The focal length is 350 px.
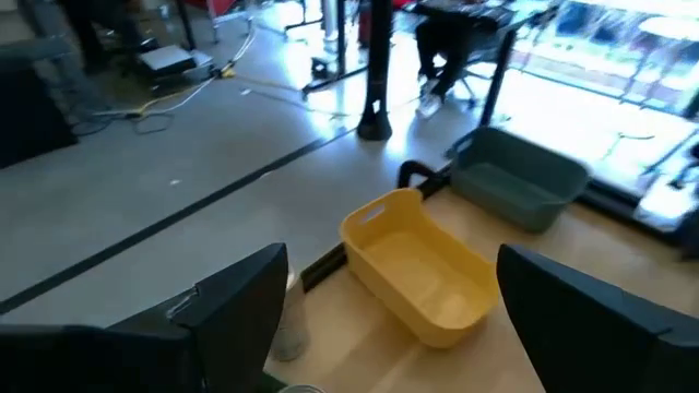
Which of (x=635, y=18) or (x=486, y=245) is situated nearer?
(x=486, y=245)

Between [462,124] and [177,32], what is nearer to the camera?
[462,124]

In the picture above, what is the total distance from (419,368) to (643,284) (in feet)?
1.169

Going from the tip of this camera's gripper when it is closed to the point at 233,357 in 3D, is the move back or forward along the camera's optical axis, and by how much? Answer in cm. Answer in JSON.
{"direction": "back", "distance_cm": 3.6}

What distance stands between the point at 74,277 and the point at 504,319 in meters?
1.738

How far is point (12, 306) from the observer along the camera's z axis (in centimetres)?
139.1

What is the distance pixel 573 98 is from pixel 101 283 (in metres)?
3.161

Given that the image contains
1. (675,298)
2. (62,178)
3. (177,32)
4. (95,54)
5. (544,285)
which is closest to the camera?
(544,285)

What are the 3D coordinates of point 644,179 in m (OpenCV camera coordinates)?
(0.554, -0.038, 0.662)

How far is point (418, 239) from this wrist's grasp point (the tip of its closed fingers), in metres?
0.443

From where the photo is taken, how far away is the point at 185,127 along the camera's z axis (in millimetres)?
2430

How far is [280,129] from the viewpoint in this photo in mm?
2433

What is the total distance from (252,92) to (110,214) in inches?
58.76

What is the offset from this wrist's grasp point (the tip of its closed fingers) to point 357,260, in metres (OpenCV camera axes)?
(-0.004, 0.059, 0.346)

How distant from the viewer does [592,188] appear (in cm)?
64.6

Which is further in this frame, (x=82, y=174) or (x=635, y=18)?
(x=635, y=18)

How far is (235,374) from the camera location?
74mm

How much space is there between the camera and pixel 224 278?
0.264ft

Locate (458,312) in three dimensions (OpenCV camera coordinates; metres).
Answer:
(0.137, 0.147, 0.457)

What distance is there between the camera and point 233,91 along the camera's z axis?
2.866 metres

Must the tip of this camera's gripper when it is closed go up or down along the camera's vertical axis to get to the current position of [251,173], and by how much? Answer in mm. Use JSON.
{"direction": "up", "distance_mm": 176}

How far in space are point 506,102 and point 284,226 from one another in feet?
6.140

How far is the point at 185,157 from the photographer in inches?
85.20

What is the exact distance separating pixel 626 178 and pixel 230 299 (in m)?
0.816

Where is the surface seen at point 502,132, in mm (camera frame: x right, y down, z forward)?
(291, -130, 681)

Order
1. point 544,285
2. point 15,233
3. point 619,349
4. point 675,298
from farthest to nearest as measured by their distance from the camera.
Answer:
point 15,233 → point 675,298 → point 544,285 → point 619,349

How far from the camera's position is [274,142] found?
2.313 metres
